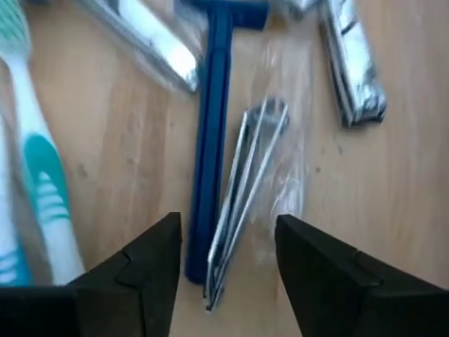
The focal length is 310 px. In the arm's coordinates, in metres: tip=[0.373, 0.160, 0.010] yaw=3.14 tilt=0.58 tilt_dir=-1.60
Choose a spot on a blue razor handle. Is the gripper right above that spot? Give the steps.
Blue razor handle: pixel (206, 162)
Going straight down, the gripper lands at: (226, 224)
Error right in the picture ~ -0.007 m
Error up in the picture ~ 0.023 m
Picture right, in the arm's axes = (cos(yaw), sin(yaw)) = (cos(3.14), sin(3.14)) = (-1.000, 0.002)
Picture up, in the arm's axes = (-sin(yaw), cos(yaw)) = (-0.002, -1.000)
Move = error right * picture right + error up * picture up = -0.007 * (-1.000, 0.002) + 0.023 * (-0.002, -1.000) = (0.007, -0.023) m
New position = tip + move = (0.373, 0.160) + (0.007, -0.023) = (0.380, 0.137) m
Distance to move = sqrt(0.007**2 + (-0.023)**2) = 0.024 m
Lined up (within 0.02 m)? 0.024 >= 0.02, so no
